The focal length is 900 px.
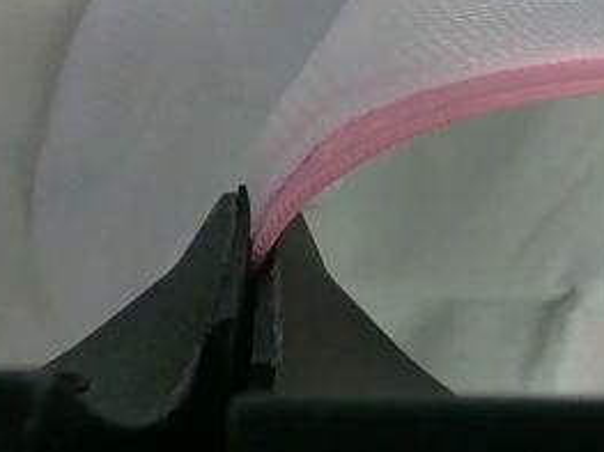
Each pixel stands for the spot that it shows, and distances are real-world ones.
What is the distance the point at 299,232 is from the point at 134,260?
14.0 centimetres

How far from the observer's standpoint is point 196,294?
101 mm

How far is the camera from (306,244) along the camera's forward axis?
121 mm

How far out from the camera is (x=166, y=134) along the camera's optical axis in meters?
0.239

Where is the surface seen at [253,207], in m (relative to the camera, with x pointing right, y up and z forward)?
(-0.007, 0.003, 0.127)

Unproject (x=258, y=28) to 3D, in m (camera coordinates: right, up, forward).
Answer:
(-0.012, 0.052, 0.235)

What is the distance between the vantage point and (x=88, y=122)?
0.771ft

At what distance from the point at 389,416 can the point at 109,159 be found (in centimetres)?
21.2

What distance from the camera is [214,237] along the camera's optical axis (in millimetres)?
124

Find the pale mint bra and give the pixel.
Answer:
(533, 226)

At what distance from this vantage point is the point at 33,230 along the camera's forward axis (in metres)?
0.243

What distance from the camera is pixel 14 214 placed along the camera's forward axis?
238mm

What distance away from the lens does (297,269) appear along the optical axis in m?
0.110
